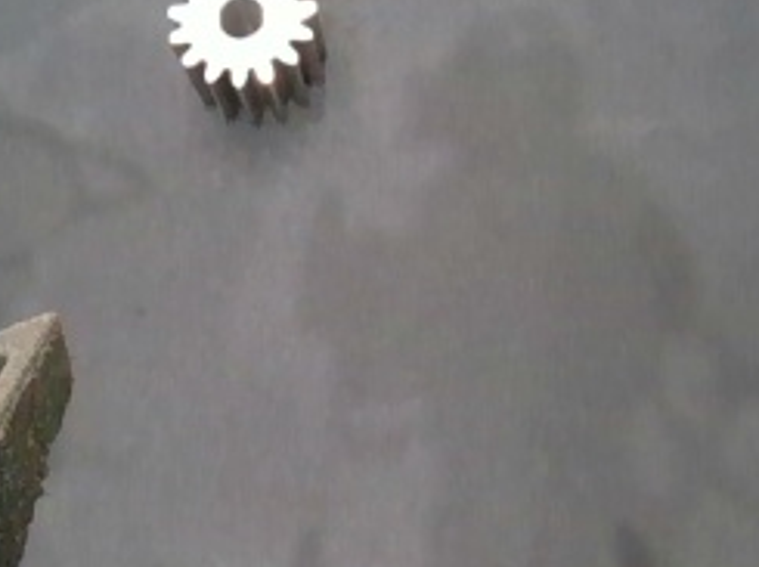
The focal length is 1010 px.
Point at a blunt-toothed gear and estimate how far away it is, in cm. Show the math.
Position in the image: (243, 20)
Endpoints: (175, 46), (316, 26)
Apparent size = √((316 - 175)² + (46 - 26)²) = 142 px
Actual size ≈ 4.8 cm
Distance = focal length · actual size / apparent size = 1010 · 4.8 / 142 = 34.1 cm
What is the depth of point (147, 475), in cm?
34.3
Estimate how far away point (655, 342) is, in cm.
33.6
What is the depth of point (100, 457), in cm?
34.5
